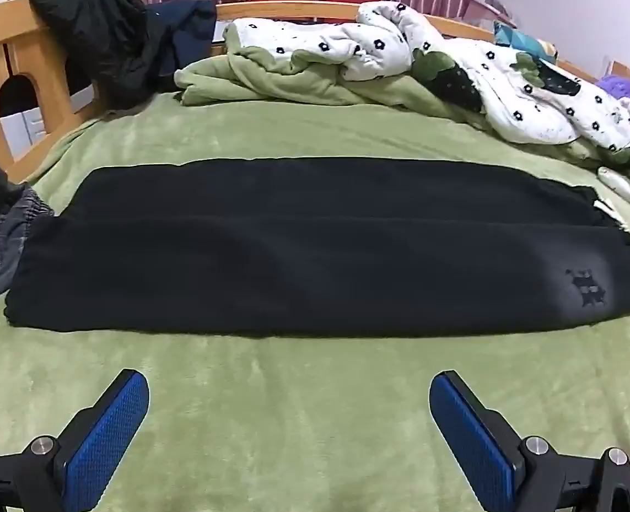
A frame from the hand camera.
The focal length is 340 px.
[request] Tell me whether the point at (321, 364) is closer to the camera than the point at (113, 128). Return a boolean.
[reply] True
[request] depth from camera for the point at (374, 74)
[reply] 707 mm
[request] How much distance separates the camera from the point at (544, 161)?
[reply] 662 mm
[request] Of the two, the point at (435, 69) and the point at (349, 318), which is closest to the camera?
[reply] The point at (349, 318)
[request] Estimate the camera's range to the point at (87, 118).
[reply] 671 mm
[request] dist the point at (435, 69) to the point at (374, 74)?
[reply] 151 mm
